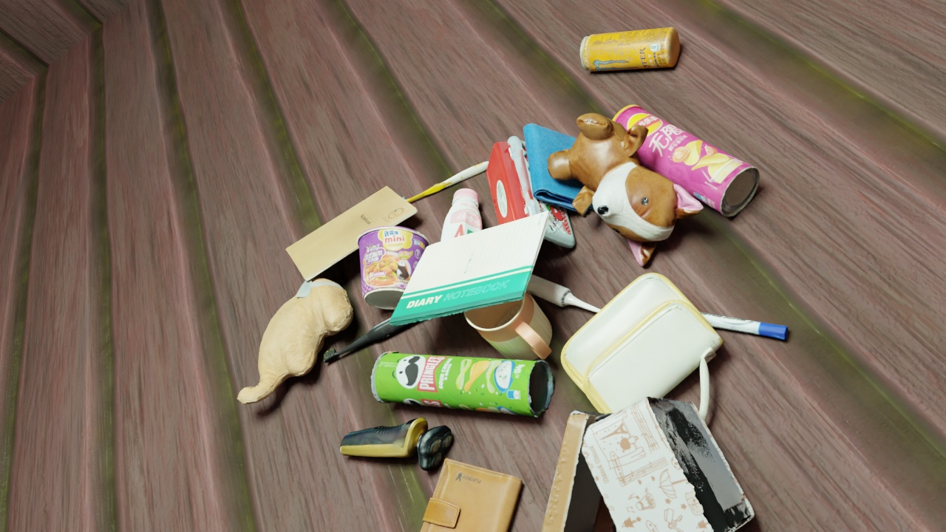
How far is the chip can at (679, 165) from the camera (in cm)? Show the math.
Edges: (612, 117), (755, 193)
True span across the view ~ 21.7 cm
Span in the image = sqrt((755 - 612)**2 + (193 - 117)**2) = 162 px
Focal length ~ 680 px
Distance from the camera = focal length * true span / span in the image = 680 * 21.7 / 162 = 91.1 cm
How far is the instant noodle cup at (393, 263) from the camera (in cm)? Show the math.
Edges: (391, 226), (391, 310)
True span across the view ~ 12.6 cm
Span in the image = 310 - 226 = 84 px
Distance from the camera = focal length * true span / span in the image = 680 * 12.6 / 84 = 102.0 cm
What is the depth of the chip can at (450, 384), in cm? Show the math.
Edges: (371, 377), (553, 390)
True span across the view ~ 23.7 cm
Span in the image = sqrt((553 - 371)**2 + (390 - 377)**2) = 182 px
Distance from the camera = focal length * true span / span in the image = 680 * 23.7 / 182 = 88.5 cm
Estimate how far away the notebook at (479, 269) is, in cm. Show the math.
Edges: (391, 322), (547, 214)
True span across the view ~ 24.7 cm
Span in the image = sqrt((547 - 391)**2 + (322 - 214)**2) = 190 px
Distance from the camera = focal length * true span / span in the image = 680 * 24.7 / 190 = 88.4 cm
